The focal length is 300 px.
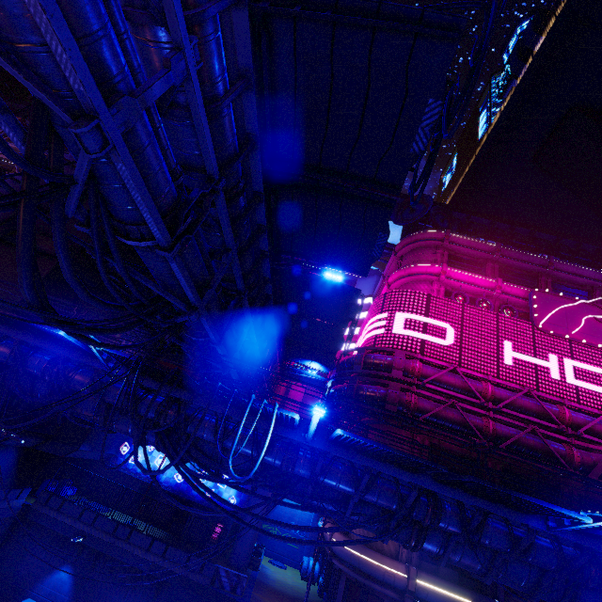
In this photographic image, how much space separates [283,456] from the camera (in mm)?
10531

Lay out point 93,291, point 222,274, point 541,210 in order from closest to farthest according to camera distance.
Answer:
point 222,274
point 93,291
point 541,210

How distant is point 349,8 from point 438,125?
2.99 m

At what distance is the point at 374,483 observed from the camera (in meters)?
10.2

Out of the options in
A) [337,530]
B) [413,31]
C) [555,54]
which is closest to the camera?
[413,31]

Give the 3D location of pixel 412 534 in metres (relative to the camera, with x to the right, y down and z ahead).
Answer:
(3.87, 8.11, 10.44)

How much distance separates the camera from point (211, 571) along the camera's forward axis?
1805 cm

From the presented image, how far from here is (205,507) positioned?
83.5ft

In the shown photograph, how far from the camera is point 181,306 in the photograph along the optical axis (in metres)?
7.96

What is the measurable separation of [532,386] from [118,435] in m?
33.8

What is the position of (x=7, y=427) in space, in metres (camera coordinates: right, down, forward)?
(-10.95, 4.73, 11.25)

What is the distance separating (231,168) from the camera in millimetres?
7863

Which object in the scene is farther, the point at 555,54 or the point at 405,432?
the point at 555,54

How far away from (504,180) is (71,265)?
68519 millimetres

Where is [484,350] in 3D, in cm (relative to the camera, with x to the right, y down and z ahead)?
(1450, 389, 2373)

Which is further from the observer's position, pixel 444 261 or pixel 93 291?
pixel 444 261

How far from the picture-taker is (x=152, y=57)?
574 centimetres

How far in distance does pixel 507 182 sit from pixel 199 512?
67.9 metres

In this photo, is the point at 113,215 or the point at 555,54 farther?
the point at 555,54

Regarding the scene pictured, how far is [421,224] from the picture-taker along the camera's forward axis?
41.3m

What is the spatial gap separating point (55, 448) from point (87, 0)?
2679 centimetres

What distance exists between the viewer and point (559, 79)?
140 feet

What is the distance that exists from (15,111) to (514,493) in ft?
248
